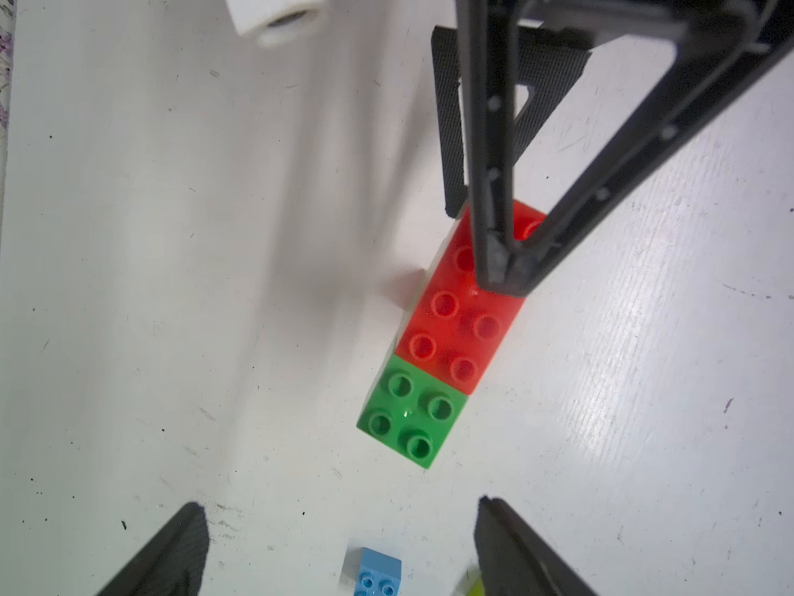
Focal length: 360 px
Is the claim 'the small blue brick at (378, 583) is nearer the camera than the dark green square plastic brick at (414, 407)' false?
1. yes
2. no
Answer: 1
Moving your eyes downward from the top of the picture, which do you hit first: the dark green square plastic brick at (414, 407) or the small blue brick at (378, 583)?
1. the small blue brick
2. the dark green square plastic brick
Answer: 2
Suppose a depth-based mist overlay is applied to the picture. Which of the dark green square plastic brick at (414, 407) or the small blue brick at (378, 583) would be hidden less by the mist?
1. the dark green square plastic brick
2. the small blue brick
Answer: 1
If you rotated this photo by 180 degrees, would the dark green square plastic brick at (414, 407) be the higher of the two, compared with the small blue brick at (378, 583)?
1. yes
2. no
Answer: 2
